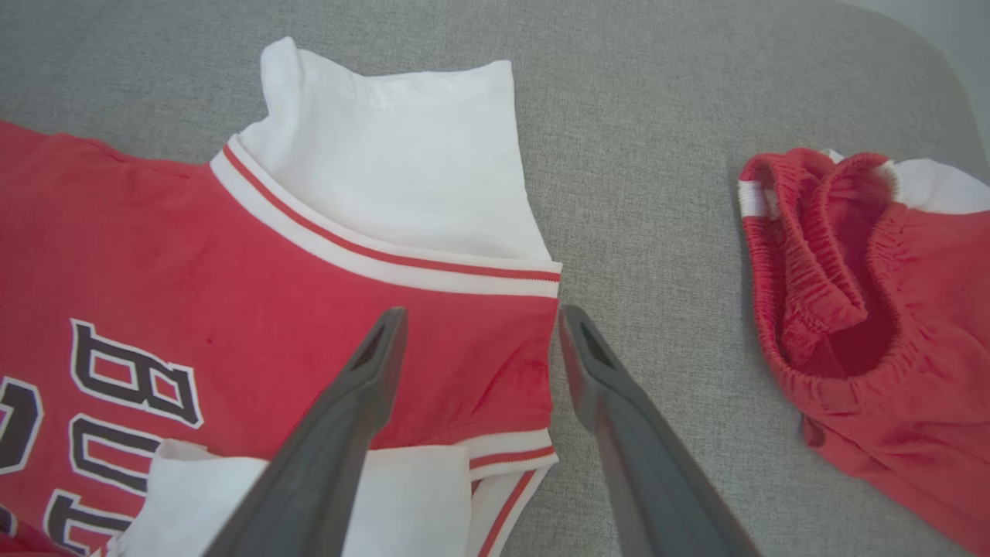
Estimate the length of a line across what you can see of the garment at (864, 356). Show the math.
Real size ≈ 14.0 cm
Endpoints: (864, 153), (864, 478)
Size in pixels = 478 − 153 = 325 px
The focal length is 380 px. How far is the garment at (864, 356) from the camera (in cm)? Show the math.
Distance from the camera = focal length × real size / size in pixels = 380 × 14.0 / 325 = 16.4 cm
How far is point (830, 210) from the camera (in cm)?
17.0
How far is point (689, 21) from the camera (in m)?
0.225
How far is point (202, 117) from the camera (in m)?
0.176
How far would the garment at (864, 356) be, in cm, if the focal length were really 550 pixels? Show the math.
Distance from the camera = focal length × real size / size in pixels = 550 × 14.0 / 325 = 23.7 cm
